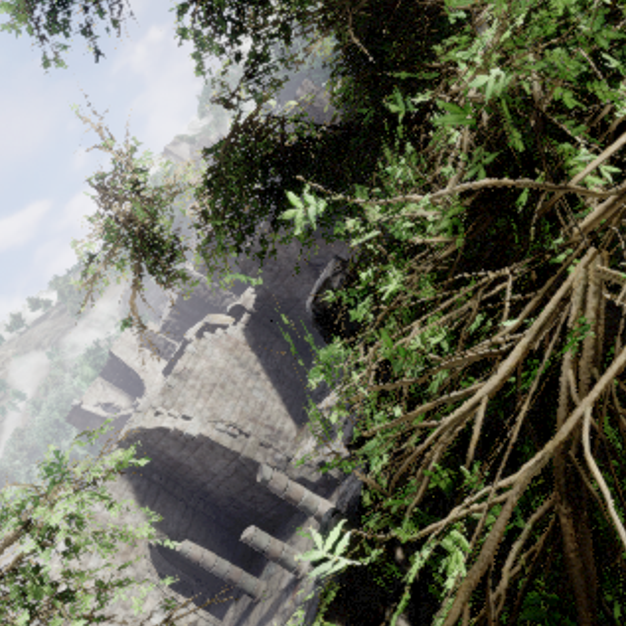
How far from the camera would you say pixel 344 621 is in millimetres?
6842

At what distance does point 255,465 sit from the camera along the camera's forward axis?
940 inches

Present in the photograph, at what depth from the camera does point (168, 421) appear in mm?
24139

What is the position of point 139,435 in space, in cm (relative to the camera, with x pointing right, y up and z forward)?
(-667, -450, 2528)

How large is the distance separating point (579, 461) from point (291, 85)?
68869 mm

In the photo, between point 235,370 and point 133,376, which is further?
point 133,376

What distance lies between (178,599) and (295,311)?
13.2 metres

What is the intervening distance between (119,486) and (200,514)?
3441 mm

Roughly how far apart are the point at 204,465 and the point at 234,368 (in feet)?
22.8

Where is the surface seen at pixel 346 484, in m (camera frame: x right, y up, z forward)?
(0.41, -2.07, 8.36)

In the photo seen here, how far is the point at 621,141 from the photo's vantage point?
1.13 m

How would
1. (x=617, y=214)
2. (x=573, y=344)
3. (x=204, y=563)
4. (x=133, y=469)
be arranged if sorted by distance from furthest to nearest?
(x=133, y=469) > (x=204, y=563) > (x=617, y=214) > (x=573, y=344)

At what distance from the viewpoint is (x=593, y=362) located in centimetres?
111

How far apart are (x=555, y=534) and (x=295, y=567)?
70.1 feet

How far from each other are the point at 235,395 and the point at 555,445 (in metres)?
30.2

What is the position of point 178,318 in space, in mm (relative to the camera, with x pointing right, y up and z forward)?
(-8949, -192, 42524)

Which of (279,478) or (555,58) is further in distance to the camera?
(279,478)

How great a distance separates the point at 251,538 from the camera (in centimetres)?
2099

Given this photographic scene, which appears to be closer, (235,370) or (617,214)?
(617,214)

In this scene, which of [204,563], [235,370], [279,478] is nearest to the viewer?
[279,478]

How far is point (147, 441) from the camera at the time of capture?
25454mm

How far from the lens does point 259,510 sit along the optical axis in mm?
26075

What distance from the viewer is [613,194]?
115 cm
